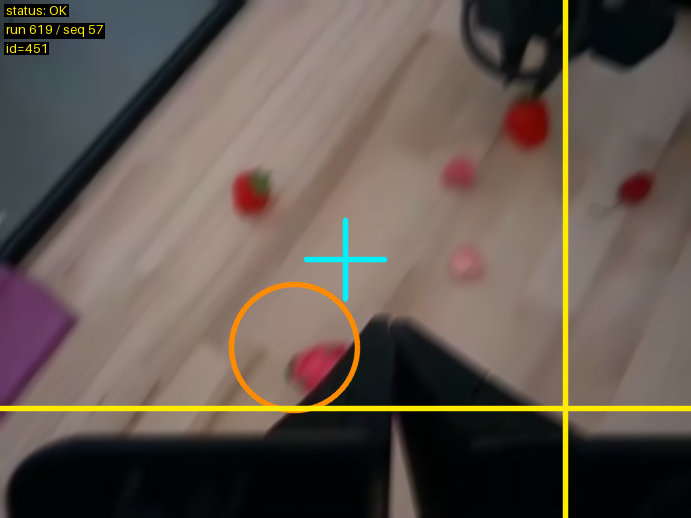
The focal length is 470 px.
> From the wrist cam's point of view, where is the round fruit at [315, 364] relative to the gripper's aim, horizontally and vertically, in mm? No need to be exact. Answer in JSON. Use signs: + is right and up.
{"right_mm": -36, "up_mm": -142}
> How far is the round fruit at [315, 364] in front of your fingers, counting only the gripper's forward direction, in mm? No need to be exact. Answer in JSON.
{"estimate_mm": 217}
